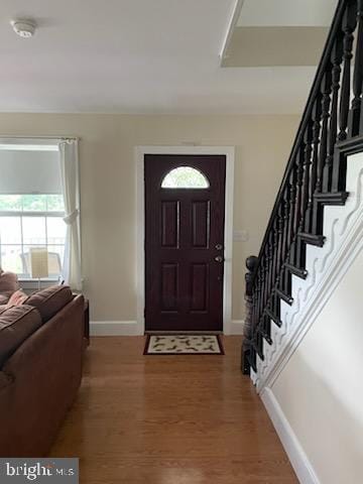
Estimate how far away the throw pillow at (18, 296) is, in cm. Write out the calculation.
Opposite edges: (22, 290), (8, 306)
Actual span: about 18.1 cm
Apparent span = sqrt((22 - 8)^2 + (306 - 290)^2) = 21 px
Focal length: about 370 px
Distance from the camera = focal length * actual span / apparent span = 370 * 18.1 / 21 = 318.9 cm
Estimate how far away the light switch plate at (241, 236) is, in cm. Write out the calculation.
Opposite edges: (233, 236), (248, 236)
Actual span: about 18.0 cm
Apparent span = 248 - 233 = 15 px
Distance from the camera = focal length * actual span / apparent span = 370 * 18.0 / 15 = 444.0 cm
